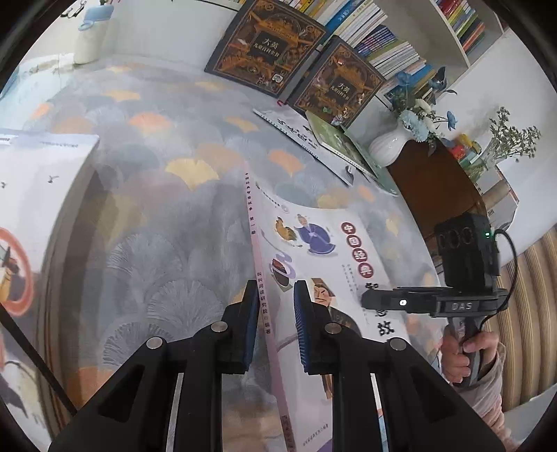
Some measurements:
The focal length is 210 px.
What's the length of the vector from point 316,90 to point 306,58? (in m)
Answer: 0.092 metres
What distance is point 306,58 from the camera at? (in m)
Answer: 0.380 metres
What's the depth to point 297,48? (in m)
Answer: 0.356 metres
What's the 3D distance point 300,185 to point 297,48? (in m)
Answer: 0.365 metres
